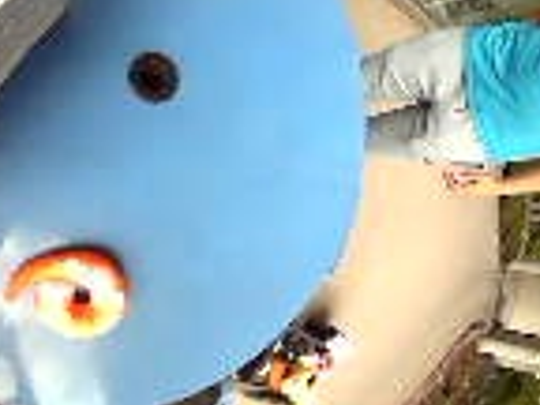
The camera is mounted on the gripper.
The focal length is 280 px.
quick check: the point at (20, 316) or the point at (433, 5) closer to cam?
The point at (20, 316).
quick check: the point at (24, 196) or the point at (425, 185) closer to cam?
The point at (24, 196).
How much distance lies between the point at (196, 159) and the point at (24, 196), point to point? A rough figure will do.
~239 millimetres.
